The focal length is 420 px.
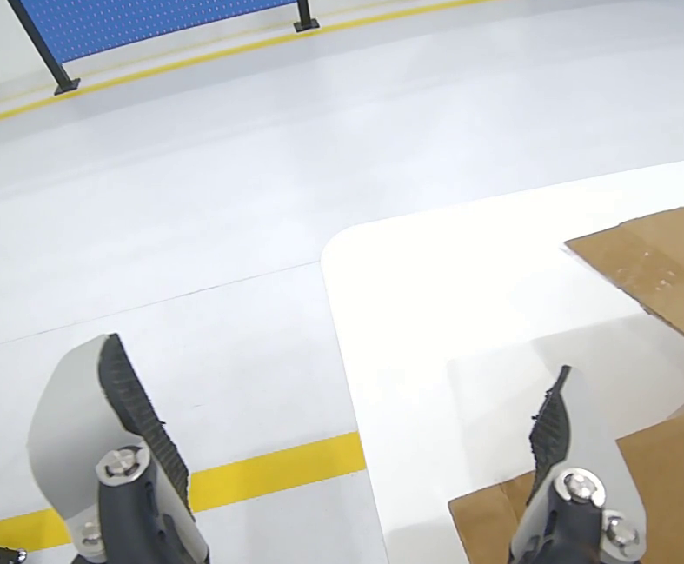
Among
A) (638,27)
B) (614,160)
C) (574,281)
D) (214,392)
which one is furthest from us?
(638,27)

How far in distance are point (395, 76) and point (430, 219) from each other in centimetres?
182.0

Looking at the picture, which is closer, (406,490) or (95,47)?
(406,490)

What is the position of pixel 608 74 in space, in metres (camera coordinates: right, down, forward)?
(1.150, -0.897, 1.871)

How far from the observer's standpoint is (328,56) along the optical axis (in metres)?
2.246

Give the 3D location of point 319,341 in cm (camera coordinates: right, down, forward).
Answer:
(-6.3, 16.7, 115.8)

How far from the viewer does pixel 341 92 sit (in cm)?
200.1

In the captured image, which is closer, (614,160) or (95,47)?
(614,160)

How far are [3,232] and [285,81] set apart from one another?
1.396 m

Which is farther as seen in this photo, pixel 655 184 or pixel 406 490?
pixel 655 184

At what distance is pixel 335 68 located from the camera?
7.082ft

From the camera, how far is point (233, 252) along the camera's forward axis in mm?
1423

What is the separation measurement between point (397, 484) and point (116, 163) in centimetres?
198.9

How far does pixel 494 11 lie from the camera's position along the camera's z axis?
2.380 m

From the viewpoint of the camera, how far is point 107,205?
1.680m

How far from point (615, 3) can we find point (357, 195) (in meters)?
2.001

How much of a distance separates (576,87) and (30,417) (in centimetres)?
231.3

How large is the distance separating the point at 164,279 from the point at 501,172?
3.982 feet

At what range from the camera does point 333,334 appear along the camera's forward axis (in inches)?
45.98

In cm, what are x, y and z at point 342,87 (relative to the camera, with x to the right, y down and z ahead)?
(0.4, -87.8, 202.8)

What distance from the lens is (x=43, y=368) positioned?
120.1 centimetres

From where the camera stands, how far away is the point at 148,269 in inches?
55.96

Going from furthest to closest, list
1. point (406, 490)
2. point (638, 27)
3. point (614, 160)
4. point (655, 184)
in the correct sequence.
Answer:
point (638, 27), point (614, 160), point (655, 184), point (406, 490)
